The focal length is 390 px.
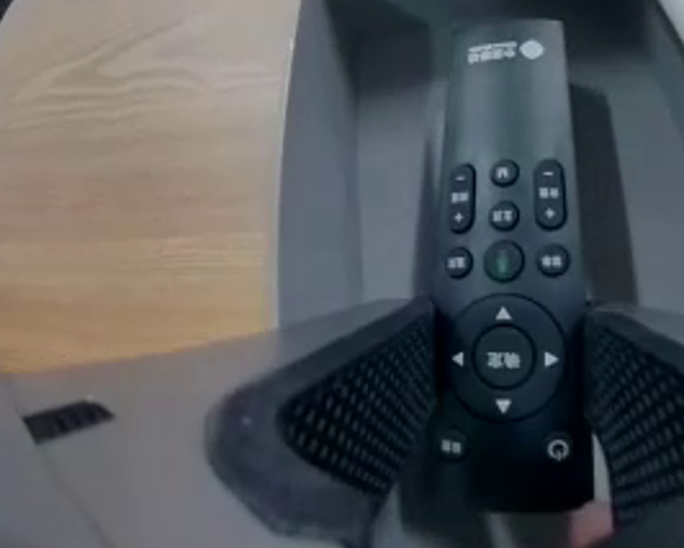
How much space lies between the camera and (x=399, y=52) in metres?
0.152

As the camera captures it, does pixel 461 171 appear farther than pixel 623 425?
Yes

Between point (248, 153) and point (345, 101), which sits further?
point (248, 153)

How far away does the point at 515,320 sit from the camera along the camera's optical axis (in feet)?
0.326

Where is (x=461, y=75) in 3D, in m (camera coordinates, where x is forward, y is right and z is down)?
(0.106, 0.034, -0.060)

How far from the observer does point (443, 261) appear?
10.9cm

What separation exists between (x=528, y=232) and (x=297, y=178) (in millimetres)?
69

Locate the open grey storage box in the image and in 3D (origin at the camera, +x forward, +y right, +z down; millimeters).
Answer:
(333, 145), at (140, -5, -45)

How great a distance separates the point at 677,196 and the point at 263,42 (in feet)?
0.692

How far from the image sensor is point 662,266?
106 mm

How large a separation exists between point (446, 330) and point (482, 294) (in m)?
0.014

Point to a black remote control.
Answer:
(502,237)

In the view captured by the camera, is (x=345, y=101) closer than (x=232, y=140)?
Yes

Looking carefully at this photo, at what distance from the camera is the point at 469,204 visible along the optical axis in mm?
104

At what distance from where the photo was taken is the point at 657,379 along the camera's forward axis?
6.4 cm

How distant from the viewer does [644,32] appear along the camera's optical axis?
102 millimetres

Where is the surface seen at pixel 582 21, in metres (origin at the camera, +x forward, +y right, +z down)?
(0.118, 0.097, -0.104)

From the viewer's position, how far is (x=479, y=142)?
0.102 metres

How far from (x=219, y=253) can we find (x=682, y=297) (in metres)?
0.179
